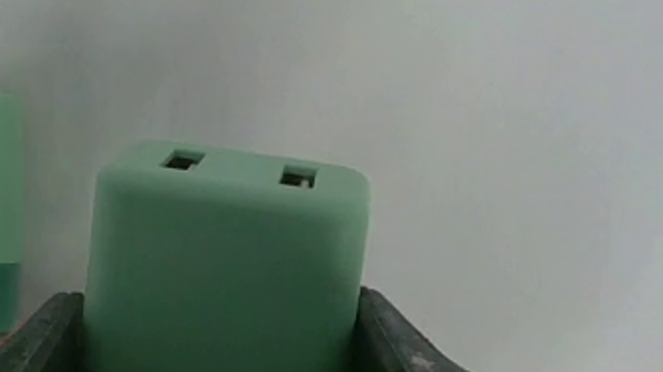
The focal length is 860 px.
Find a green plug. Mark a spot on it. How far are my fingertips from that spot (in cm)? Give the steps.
Where the fingertips would meet: pixel (218, 312), depth ≈ 14.9 cm
Green plug: pixel (230, 230), depth ≈ 12.0 cm
Forward = object depth - fingertip depth = 12.0 - 14.9 = -2.9 cm
Right of the fingertips ≈ 0.2 cm
Down from the fingertips ≈ -1.5 cm
Straight-line distance = √(forward² + right² + down²) = √((-2.9)² + 0.2² + (-1.5)²) = 3.3 cm
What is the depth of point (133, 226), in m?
0.121
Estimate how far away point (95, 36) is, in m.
0.187
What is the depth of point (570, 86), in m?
0.227
